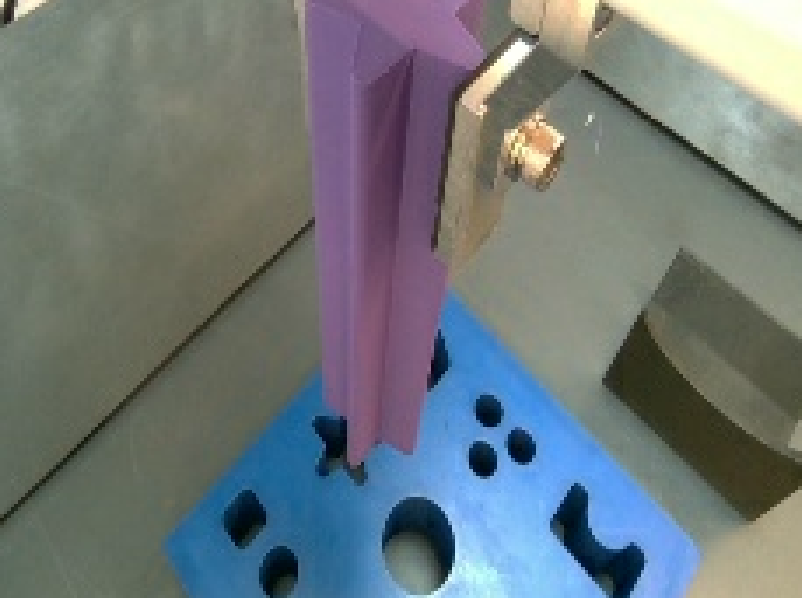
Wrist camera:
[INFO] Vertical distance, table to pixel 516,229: 0 mm
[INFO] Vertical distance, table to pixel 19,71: 146 mm
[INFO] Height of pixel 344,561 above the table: 49 mm
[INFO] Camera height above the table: 380 mm
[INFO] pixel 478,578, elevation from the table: 49 mm
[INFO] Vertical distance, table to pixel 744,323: 25 mm
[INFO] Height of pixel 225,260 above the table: 24 mm
